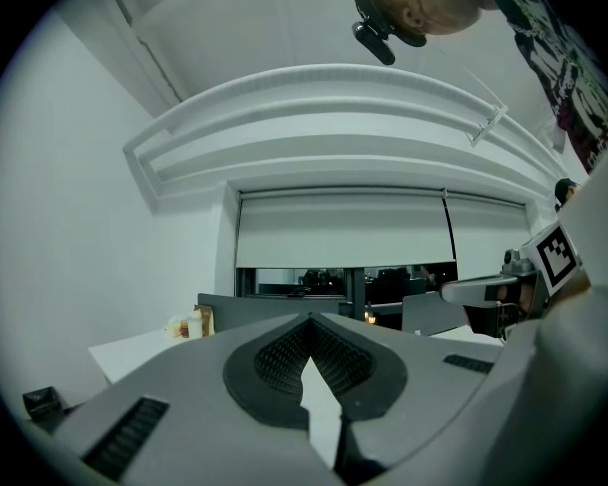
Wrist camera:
1. Depth to the point at 315,236, please.
~41.4 inches
2. Which is farther away in this picture, the point at 202,160 or the point at 414,131?
the point at 202,160
3. Let me know the depth of the point at 236,189.
~43.9 inches
4. What's the camera's distance to the point at 317,212?
~42.6 inches
